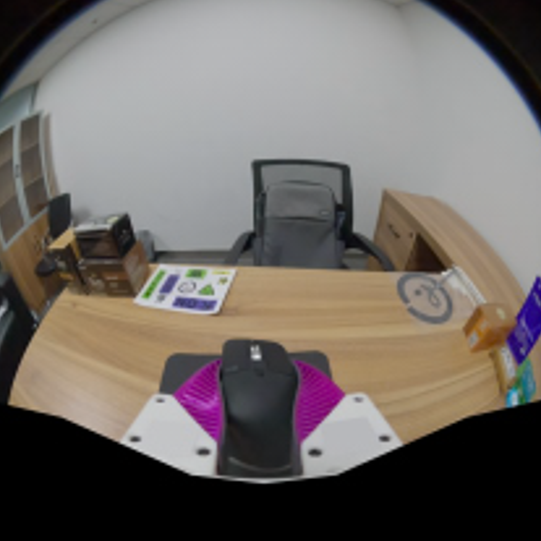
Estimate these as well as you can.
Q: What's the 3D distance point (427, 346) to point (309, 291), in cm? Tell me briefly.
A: The vector from point (427, 346) to point (309, 291) has a length of 26.8 cm.
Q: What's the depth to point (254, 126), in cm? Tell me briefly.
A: Seen from the camera, point (254, 126) lies at a depth of 123.0 cm.
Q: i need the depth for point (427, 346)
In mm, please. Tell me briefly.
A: From the lens, point (427, 346) is about 335 mm away.
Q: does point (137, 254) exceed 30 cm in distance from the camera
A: Yep
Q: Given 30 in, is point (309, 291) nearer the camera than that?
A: Yep
